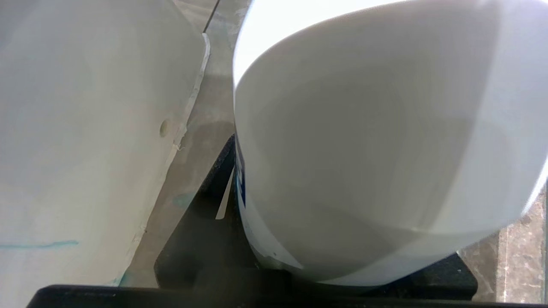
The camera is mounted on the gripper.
measured depth of the surface at (127, 137): 22.8cm
dist the surface at (127, 137) to the surface at (137, 231): 9.7cm
the surface at (168, 103) distance from viewpoint: 27.0cm
less depth (the surface at (207, 49) vs the surface at (137, 231)): the surface at (137, 231)
